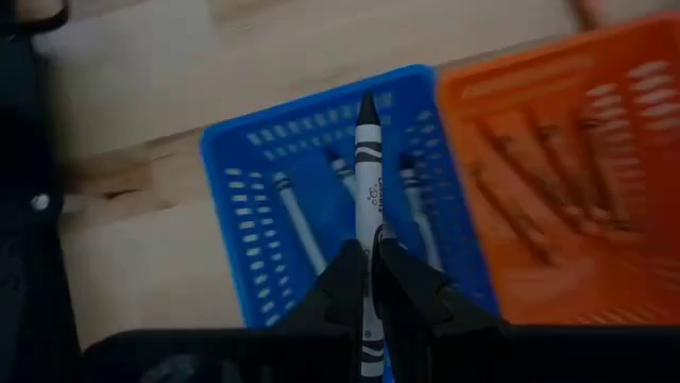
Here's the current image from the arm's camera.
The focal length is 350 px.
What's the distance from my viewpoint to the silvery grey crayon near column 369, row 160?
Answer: 103 millimeters
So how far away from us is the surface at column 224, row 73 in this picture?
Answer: 219 millimeters
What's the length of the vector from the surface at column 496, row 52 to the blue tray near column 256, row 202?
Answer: 173 millimeters
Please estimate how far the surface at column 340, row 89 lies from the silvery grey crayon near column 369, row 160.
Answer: 67 millimeters
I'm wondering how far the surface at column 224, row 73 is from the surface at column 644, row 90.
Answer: 232 millimeters
